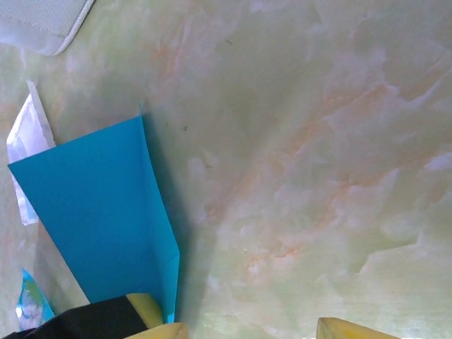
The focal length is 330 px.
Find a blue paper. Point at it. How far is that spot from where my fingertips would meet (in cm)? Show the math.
Where the fingertips would meet: at (252, 335), depth ≈ 9.3 cm
Blue paper: at (90, 187), depth ≈ 20.3 cm
Forward = object depth - fingertip depth = 20.3 - 9.3 = 11.0 cm
Right of the fingertips ≈ -9.7 cm
Down from the fingertips ≈ -4.8 cm
Total distance = sqrt(forward^2 + right^2 + down^2) = sqrt(11.0^2 + (-9.7)^2 + (-4.8)^2) = 15.4 cm
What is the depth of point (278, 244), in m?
0.163
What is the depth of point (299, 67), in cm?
14.8
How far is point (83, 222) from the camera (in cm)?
20.2
